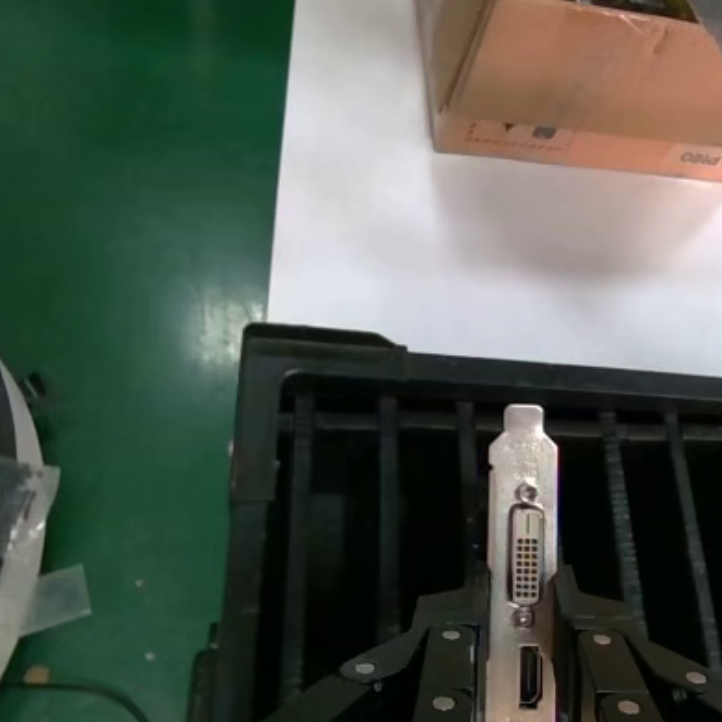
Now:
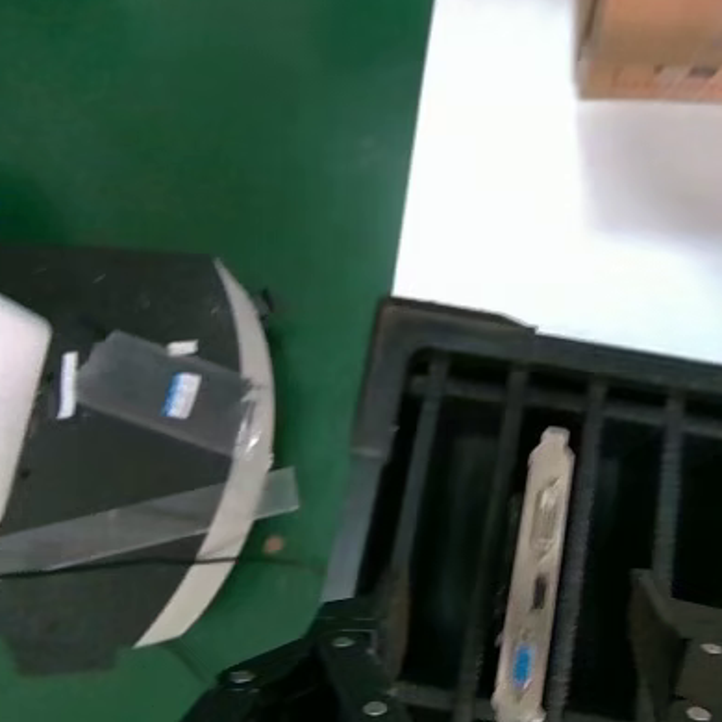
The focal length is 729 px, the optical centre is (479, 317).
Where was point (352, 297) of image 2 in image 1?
[136, 382]
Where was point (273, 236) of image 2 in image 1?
[41, 315]
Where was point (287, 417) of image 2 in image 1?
[58, 519]
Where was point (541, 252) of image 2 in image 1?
[411, 285]
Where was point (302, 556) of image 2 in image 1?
[77, 680]
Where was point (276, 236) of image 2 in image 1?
[46, 315]
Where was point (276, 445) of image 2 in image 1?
[46, 549]
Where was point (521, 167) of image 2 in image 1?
[385, 208]
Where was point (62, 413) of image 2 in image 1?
out of view
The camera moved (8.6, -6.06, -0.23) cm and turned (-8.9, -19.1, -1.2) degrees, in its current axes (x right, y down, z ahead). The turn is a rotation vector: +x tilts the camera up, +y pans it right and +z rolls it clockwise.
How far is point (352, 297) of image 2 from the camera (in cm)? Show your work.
Match in image 1: (136, 382)
Lens distortion: small
Without the rotation = (136, 382) rotated by (8.9, 19.1, 1.2) degrees = (402, 263)
Parallax in x = 402 - 352 = 50 px
Pixels from centre = 402 - 479 = -77 px
Depth = (focal length · move right - pixels from centre · move ahead) / parallax = (729 · 8.6 - (-77) · (-0.23)) / 50 = (6269.4 - 17.71) / 50 = 6251.69 / 50 = 125.0 cm
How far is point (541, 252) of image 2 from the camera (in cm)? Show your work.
Match in image 1: (411, 285)
Lens distortion: small
Without the rotation = (411, 285) rotated by (8.9, 19.1, 1.2) degrees = (661, 168)
Parallax in x = 661 - 541 = 120 px
Pixels from centre = 661 - 479 = 182 px
Depth = (focal length · move right - pixels from centre · move ahead) / parallax = (729 · 8.6 - 182 · (-0.23)) / 120 = (6269.4 - (-41.86)) / 120 = 6311.26 / 120 = 52.6 cm
